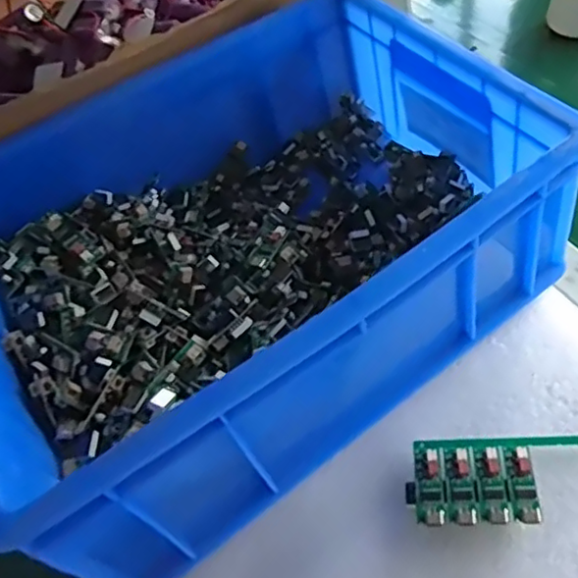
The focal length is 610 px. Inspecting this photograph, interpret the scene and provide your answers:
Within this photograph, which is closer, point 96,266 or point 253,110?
point 96,266

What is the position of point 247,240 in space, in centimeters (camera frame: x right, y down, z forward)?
(-2.7, -3.7, 42.9)

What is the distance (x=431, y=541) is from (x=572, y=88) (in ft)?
1.807

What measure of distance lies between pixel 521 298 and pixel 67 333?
281 mm

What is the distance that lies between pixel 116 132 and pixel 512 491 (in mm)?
335

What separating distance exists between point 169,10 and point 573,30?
0.432 meters

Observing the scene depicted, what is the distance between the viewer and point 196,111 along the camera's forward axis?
45.5 cm

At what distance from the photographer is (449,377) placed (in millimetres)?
375

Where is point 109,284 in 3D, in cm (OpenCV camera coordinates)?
(-11.0, -0.8, 40.1)

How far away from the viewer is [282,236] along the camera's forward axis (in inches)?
15.96

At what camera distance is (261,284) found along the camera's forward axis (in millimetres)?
399

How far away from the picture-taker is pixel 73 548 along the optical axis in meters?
0.294

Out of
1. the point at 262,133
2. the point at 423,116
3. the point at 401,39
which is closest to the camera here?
the point at 401,39

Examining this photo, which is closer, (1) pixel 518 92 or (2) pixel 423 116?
(1) pixel 518 92

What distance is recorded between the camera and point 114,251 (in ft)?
1.378

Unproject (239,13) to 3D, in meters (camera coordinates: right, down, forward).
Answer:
(-0.038, -0.215, 0.446)

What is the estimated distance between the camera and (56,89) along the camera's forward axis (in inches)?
16.38

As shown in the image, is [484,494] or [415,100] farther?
[415,100]

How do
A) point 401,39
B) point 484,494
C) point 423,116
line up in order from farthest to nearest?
point 423,116 → point 401,39 → point 484,494

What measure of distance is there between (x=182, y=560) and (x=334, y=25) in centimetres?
38.1

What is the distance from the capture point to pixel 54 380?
1.182ft

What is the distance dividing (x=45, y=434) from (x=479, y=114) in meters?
0.312

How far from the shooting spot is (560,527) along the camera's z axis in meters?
0.319
